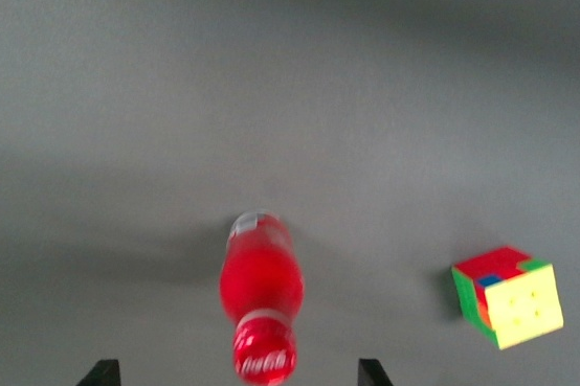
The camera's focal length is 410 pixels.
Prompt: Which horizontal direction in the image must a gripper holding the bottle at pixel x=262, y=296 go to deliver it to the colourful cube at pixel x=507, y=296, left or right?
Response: Right

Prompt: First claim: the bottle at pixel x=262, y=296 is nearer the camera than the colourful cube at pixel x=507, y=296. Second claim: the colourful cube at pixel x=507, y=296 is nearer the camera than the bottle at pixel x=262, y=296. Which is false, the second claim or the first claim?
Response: The second claim

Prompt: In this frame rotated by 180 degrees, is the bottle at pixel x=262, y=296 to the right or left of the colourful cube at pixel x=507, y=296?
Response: Right

